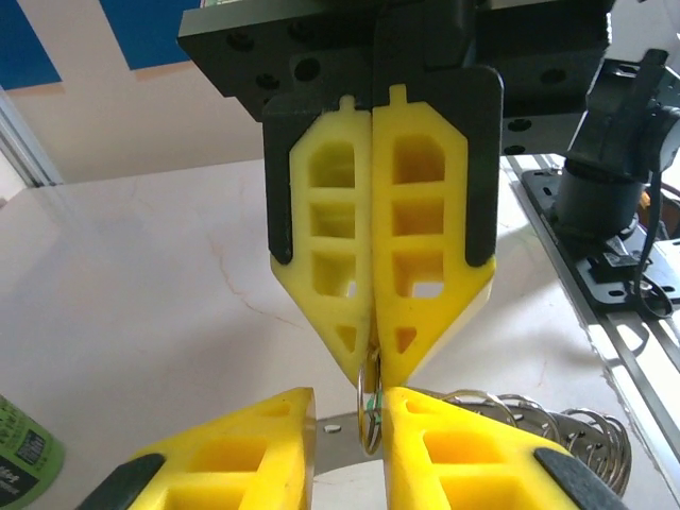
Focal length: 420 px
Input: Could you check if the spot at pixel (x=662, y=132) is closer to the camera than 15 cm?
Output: Nope
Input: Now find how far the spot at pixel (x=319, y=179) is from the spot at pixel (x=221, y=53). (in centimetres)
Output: roughly 4.2 cm
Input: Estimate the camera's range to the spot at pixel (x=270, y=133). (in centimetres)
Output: The depth is 9.5 cm.
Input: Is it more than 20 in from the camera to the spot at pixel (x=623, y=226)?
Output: Nope
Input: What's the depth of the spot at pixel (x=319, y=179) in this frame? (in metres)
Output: Close to 0.096 m.
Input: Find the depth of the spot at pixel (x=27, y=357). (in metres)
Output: It's 0.370 m away.
